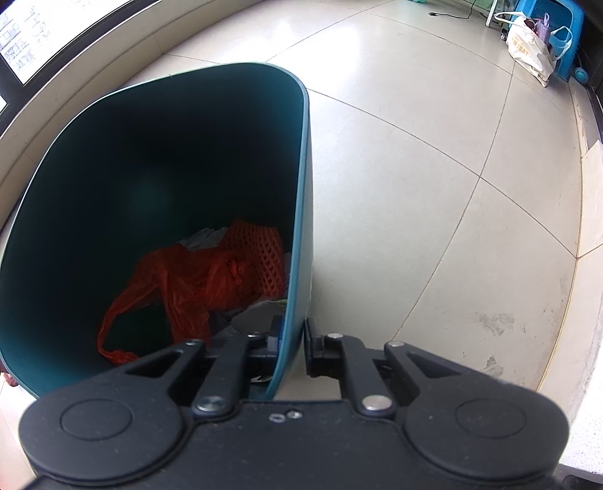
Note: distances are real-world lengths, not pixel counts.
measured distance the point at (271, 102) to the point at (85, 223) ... 0.174 m
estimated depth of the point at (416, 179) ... 0.414 m
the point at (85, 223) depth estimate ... 0.178 m
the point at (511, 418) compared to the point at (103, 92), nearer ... the point at (511, 418)
